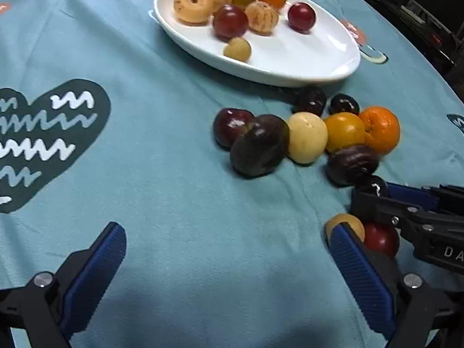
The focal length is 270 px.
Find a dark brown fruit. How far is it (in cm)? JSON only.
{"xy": [260, 148], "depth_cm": 16.6}
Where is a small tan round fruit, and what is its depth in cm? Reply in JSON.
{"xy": [309, 130], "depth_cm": 18.8}
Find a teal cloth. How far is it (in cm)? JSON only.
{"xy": [228, 324], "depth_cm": 12.6}
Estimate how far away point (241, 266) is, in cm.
14.9
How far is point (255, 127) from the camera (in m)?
0.166
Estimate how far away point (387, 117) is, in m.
0.207
